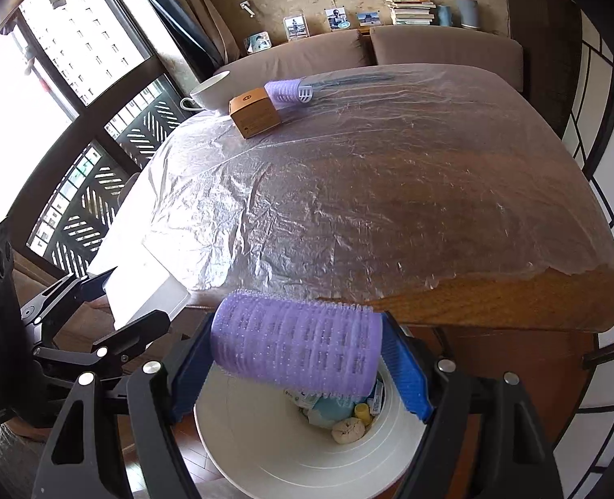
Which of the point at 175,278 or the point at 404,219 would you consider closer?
the point at 175,278

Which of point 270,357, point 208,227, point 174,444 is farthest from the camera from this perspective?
point 208,227

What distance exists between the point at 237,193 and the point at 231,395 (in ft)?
0.88

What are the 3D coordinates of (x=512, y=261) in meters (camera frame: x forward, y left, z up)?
(0.131, -0.144, -0.007)

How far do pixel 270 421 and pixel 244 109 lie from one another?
17.55 inches

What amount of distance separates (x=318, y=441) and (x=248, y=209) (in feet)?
1.21

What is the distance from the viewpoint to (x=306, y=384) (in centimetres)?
8.7

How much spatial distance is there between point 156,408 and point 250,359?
0.150 feet

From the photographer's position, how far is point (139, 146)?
111.2 cm

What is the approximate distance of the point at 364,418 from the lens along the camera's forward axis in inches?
13.95

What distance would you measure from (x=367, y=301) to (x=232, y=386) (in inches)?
10.46

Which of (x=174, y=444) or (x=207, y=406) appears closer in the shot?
(x=174, y=444)

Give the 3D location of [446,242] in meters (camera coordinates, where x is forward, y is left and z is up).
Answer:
(0.156, -0.097, 0.005)

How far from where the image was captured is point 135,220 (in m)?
0.30

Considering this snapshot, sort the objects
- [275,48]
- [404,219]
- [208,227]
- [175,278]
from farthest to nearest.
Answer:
[275,48] > [208,227] > [404,219] > [175,278]

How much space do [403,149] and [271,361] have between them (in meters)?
0.21

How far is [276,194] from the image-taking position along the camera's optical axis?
0.757 ft

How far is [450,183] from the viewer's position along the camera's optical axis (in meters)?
0.18

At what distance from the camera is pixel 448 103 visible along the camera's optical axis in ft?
0.78

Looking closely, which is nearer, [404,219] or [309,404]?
[404,219]

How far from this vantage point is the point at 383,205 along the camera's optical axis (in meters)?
0.19

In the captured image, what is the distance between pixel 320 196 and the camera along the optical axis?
0.697ft

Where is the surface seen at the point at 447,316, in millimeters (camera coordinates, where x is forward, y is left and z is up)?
(132, -86, -40)
